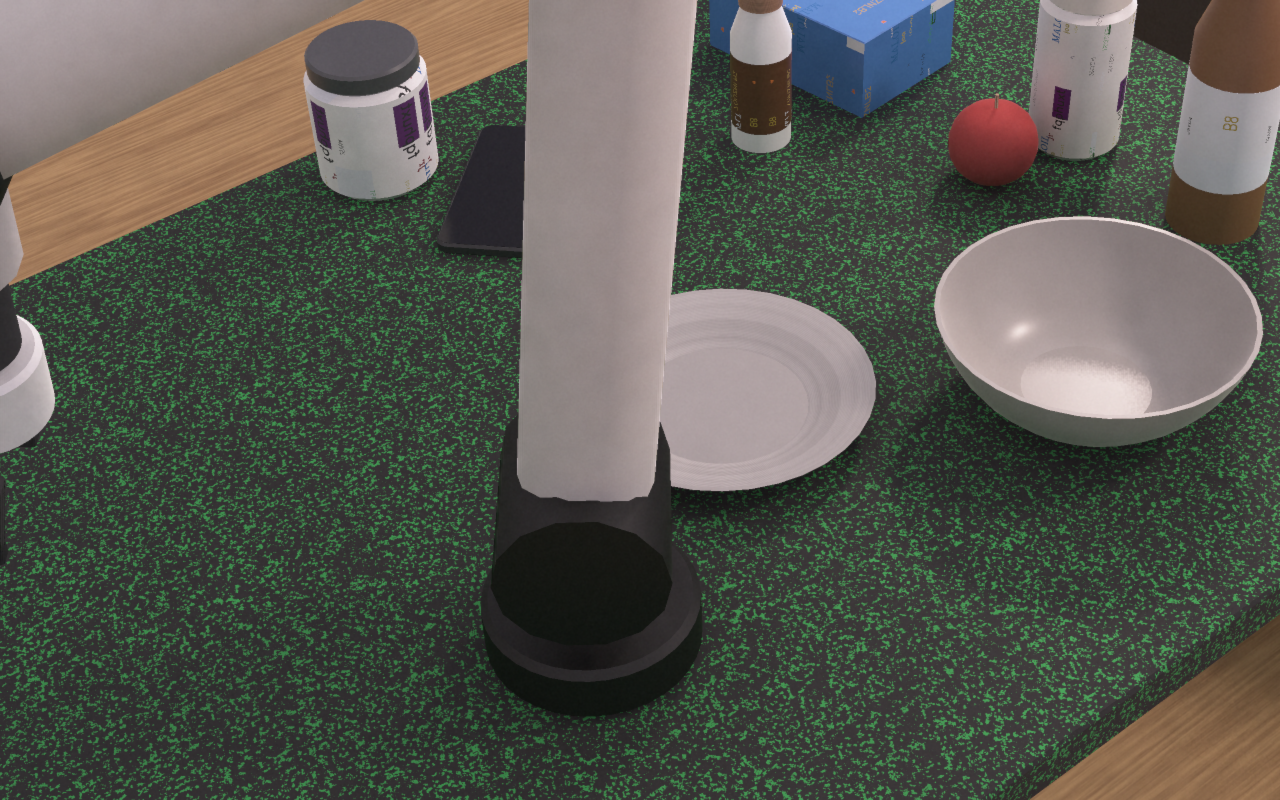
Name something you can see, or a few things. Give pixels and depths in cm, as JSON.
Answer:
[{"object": "bowl", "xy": [1097, 328], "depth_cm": 120.6}, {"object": "jar", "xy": [370, 110], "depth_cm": 130.1}]

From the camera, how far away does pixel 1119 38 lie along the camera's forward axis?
50.73 inches

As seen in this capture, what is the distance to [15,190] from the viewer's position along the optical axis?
247.1 cm

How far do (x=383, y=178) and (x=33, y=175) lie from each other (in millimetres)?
1308

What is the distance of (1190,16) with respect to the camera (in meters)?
1.717

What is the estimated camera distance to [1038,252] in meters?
1.206

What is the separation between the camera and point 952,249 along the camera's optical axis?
50.58 inches

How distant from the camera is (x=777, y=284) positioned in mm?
1265

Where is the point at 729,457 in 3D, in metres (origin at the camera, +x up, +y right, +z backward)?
(-0.033, 0.052, -1.139)

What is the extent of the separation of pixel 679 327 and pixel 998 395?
8.68 inches

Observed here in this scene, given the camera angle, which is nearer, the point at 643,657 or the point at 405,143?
the point at 643,657

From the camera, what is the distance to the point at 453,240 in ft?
4.275

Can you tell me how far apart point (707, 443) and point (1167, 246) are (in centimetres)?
30.5

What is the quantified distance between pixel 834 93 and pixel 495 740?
2.003ft

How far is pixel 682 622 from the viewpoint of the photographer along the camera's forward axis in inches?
39.50

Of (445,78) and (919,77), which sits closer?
(919,77)

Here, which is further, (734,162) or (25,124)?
(734,162)

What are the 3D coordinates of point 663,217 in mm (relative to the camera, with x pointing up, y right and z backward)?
(78, 10, -840)
